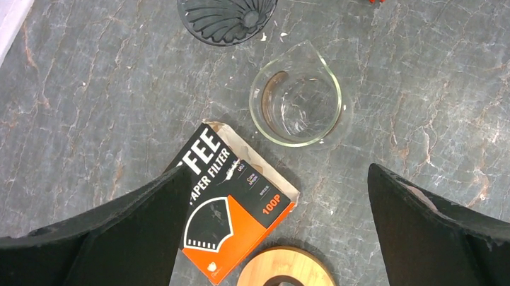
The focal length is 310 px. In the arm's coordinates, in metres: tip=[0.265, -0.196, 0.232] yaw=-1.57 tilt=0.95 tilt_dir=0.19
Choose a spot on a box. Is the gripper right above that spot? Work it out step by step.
Box: at (245, 198)
Where the gripper would land: (326, 156)
Gap right in the picture ~ -0.081 m
Gap up in the picture ~ -0.043 m
Picture right, in the arm's axes = (cos(yaw), sin(yaw)) = (cos(-1.57), sin(-1.57)) = (0.001, -1.000)
Picture up, in the arm's axes = (-sin(yaw), cos(yaw)) = (1.000, 0.001)
Move = gap right * picture right + gap up * picture up = -0.081 * (0.001, -1.000) + (-0.043) * (1.000, 0.001) = (-0.043, 0.081) m
Goal = tip + move = (0.265, -0.196) + (-0.043, 0.081) = (0.222, -0.115) m
Length of the move = sqrt((-0.043)**2 + 0.081**2) = 0.092 m
Lined up (within 0.02 m)? 0.092 >= 0.02, so no
